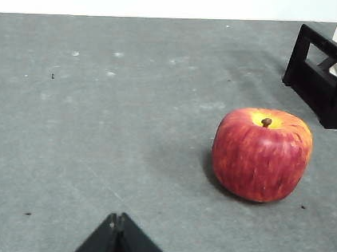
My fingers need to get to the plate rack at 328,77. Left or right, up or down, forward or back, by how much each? Right: 23.8 cm, up: 0.7 cm, forward: 30.0 cm
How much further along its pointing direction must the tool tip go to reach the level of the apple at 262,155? Approx. 12.9 cm
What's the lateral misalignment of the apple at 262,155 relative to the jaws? Right: 10.4 cm
